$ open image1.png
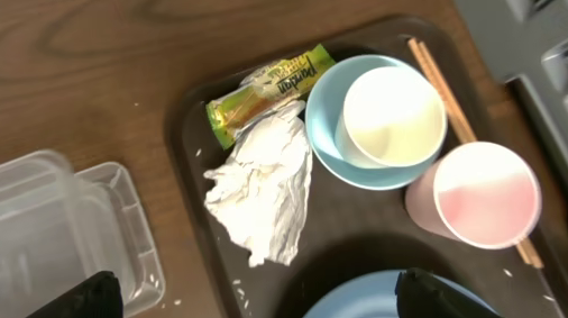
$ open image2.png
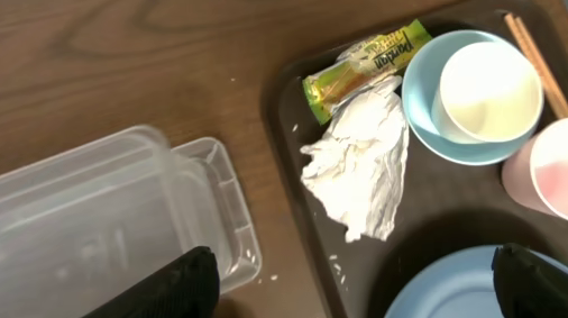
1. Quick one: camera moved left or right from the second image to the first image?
Right
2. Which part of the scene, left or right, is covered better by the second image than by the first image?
Left
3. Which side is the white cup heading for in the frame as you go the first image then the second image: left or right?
Right
